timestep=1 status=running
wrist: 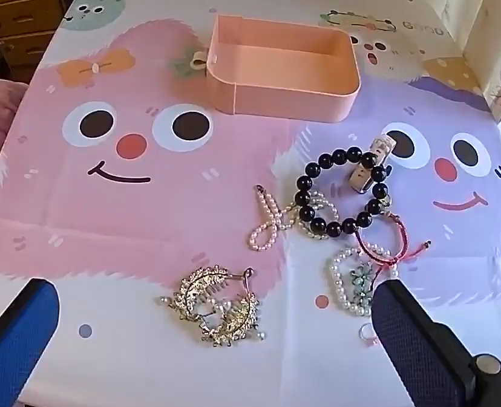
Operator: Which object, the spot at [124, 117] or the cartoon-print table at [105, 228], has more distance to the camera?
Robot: The spot at [124, 117]
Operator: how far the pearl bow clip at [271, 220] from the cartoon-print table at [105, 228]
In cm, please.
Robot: About 16.4 centimeters
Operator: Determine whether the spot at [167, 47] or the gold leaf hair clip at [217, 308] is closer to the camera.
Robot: The gold leaf hair clip at [217, 308]
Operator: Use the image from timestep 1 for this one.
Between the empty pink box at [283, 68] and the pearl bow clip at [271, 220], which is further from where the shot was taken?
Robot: The empty pink box
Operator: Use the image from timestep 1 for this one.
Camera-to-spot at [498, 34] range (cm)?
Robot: About 41.1 centimeters
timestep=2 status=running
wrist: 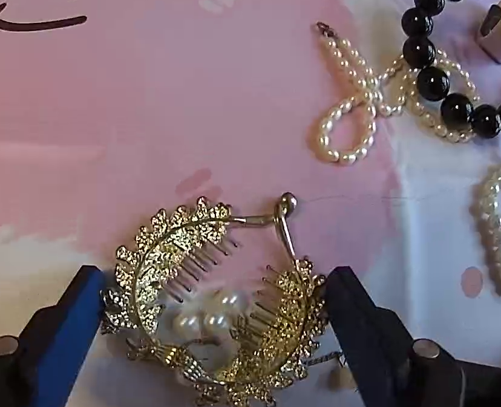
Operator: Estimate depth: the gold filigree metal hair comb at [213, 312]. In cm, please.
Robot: About 12.1 centimeters
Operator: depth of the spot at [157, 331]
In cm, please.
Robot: About 11.7 centimeters
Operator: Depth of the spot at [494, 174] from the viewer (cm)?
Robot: About 14.7 centimeters
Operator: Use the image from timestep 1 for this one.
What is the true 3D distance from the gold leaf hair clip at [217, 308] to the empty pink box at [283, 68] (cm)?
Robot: About 31.4 centimeters
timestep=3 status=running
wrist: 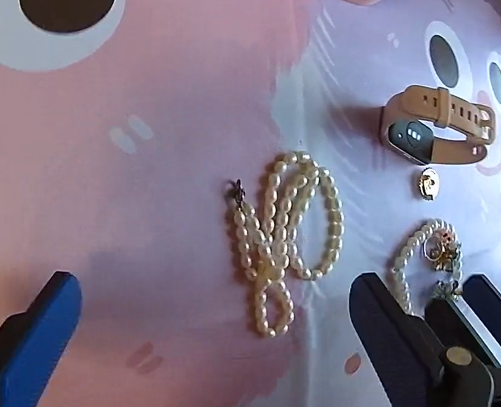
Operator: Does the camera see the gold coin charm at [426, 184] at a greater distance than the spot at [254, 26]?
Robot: Yes
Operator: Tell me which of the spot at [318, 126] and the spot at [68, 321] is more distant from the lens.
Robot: The spot at [318, 126]
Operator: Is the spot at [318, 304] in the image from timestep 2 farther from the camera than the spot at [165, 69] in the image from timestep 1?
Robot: No
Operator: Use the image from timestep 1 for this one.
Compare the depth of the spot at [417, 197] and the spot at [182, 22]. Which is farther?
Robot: The spot at [182, 22]
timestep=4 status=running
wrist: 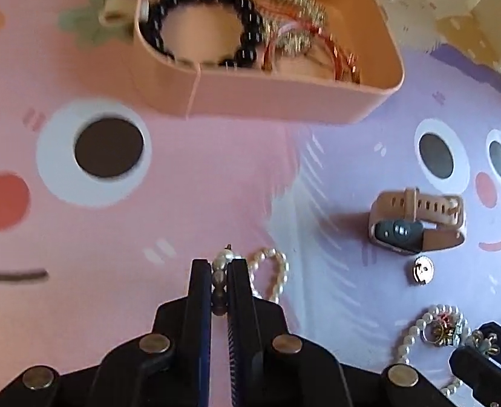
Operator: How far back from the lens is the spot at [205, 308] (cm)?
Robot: About 9.7 centimeters
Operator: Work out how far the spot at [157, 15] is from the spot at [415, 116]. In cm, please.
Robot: About 21.9 centimeters
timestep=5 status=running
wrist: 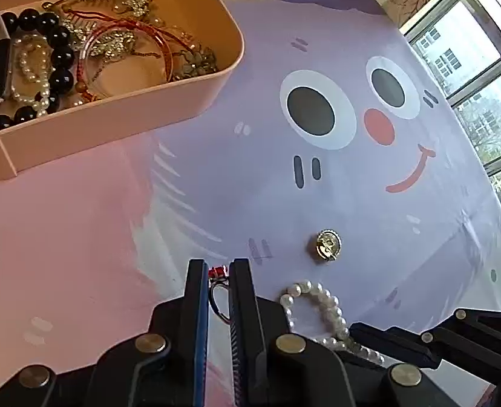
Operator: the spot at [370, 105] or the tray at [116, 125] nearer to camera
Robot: The tray at [116, 125]
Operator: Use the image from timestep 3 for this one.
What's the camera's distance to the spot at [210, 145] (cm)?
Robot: About 14.5 centimeters
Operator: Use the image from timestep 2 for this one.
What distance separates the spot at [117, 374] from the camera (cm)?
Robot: About 11.3 centimeters
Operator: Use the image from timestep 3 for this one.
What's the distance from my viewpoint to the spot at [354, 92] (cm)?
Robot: About 18.2 centimeters
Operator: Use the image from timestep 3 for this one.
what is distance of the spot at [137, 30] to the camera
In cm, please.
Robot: About 13.1 centimeters
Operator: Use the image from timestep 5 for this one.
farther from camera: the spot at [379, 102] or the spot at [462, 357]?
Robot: The spot at [379, 102]
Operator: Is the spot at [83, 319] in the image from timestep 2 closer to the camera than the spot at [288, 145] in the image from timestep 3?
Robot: Yes
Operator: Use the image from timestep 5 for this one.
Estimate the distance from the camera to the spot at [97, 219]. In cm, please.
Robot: About 18.7 centimeters
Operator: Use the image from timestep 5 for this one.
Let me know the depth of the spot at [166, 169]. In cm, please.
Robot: About 21.0 centimeters
